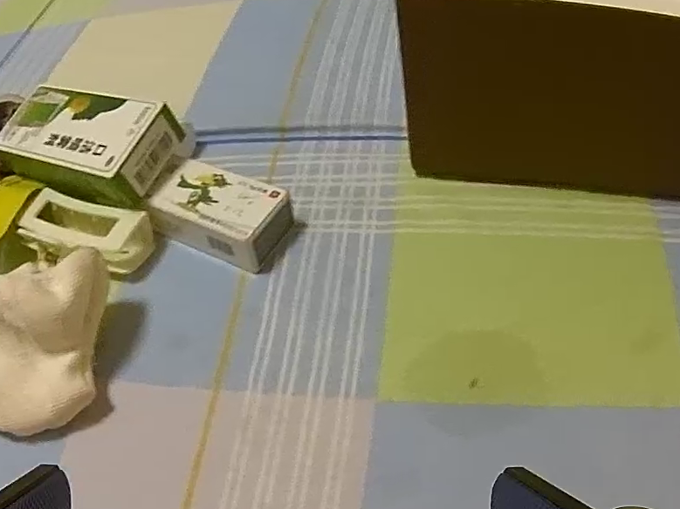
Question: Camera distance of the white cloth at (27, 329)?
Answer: It's 11.4 in away.

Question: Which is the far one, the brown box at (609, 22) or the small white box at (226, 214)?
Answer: I'd go with the small white box.

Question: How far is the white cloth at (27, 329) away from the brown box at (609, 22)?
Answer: Looks like 11.7 in.

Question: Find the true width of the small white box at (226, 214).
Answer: Around 1.8 in across.

